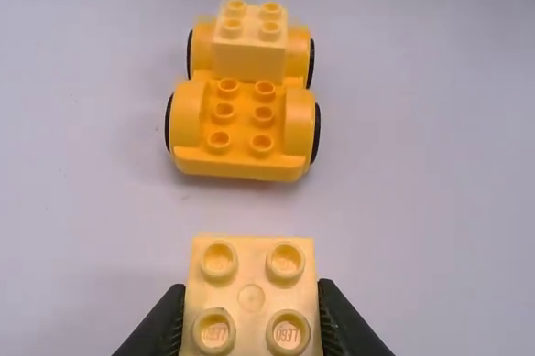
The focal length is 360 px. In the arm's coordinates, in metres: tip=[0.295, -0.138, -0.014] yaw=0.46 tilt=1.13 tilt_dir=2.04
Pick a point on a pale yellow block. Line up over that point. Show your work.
Pale yellow block: at (249, 56)
Where the gripper would land: (251, 303)
Gap right in the image ≈ 0.001 m
Gap up in the image ≈ 0.102 m
Image right, in the arm's axes = (cos(yaw), sin(yaw)) = (cos(0.46), sin(0.46)) = (0.896, 0.444)
Image up, in the arm's axes = (-sin(yaw), cos(yaw)) = (-0.444, 0.896)
Move = gap right × image right + gap up × image up = 0.001 × (0.896, 0.444) + 0.102 × (-0.444, 0.896) = (-0.044, 0.092) m
Target = tip + move = (0.295, -0.138) + (-0.044, 0.092) = (0.251, -0.046) m
Distance to move = √((-0.044)² + 0.092²) = 0.102 m
Already lined up (within 0.02 m)? 0.102 ≥ 0.02, so no
